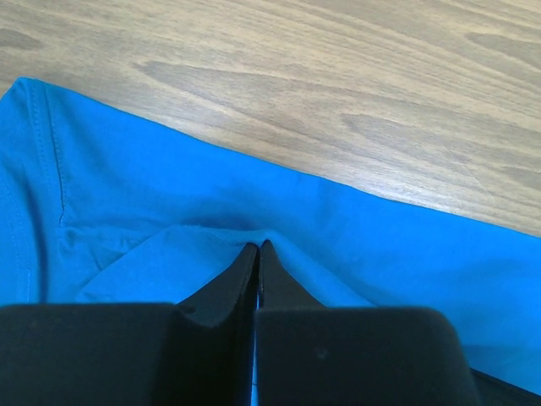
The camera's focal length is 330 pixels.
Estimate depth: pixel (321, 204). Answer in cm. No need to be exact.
20
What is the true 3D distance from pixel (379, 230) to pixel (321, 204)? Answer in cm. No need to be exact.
4
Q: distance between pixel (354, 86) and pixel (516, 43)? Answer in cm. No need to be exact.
11
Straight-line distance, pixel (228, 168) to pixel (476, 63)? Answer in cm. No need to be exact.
17
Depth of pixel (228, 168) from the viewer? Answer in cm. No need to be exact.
19
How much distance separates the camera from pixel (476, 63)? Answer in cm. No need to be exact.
20
